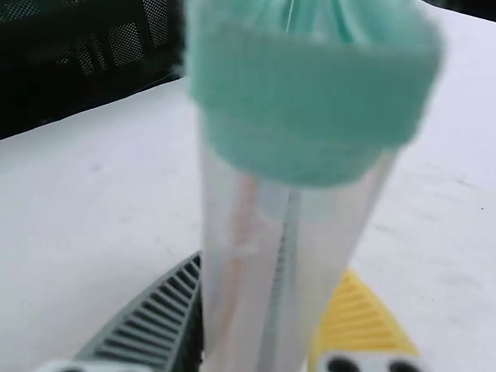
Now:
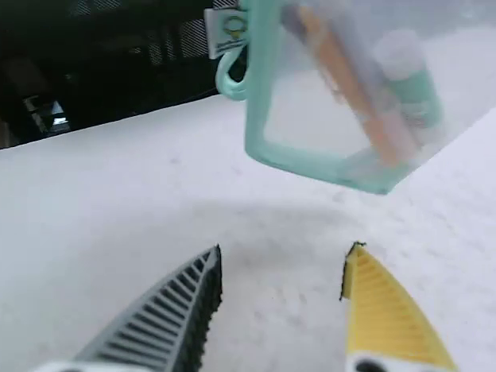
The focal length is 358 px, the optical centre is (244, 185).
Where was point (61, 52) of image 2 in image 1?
out of view
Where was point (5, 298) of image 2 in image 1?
out of view
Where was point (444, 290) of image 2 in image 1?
[396, 268]
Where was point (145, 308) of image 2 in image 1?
on the gripper
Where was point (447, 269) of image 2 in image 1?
[397, 246]
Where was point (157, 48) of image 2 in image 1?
[87, 57]
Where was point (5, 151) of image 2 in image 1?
out of view
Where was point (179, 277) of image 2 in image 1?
on the gripper
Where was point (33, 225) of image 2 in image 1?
out of view
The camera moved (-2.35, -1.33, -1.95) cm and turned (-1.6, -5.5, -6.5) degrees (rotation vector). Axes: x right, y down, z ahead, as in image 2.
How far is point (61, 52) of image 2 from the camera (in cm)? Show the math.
In image 1: out of view, so can't triangulate
Depth ~ 58.5 cm
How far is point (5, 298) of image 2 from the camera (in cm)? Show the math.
In image 1: out of view, so can't triangulate
Depth ~ 31.2 cm
